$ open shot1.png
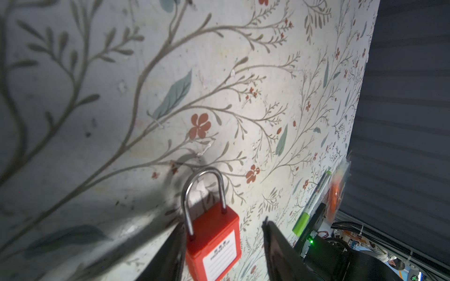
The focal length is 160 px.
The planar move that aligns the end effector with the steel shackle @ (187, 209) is 0.022 meters left and 0.011 meters up.
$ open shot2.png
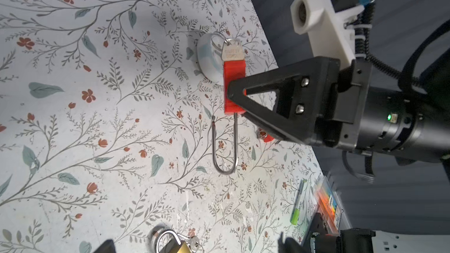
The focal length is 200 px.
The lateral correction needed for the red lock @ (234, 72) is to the right.
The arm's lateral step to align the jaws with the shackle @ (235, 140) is 0.084 meters right.
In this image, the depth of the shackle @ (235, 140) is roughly 0.418 meters.
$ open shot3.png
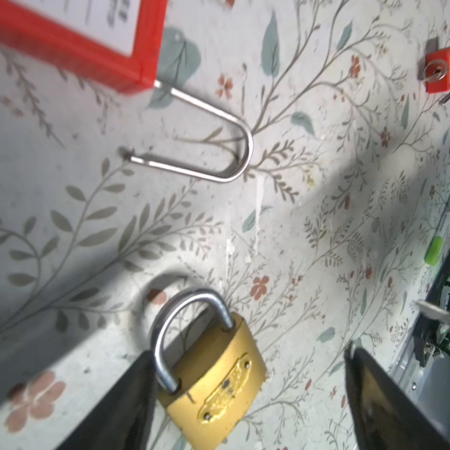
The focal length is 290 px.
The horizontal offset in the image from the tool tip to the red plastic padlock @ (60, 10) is 0.048 meters left.
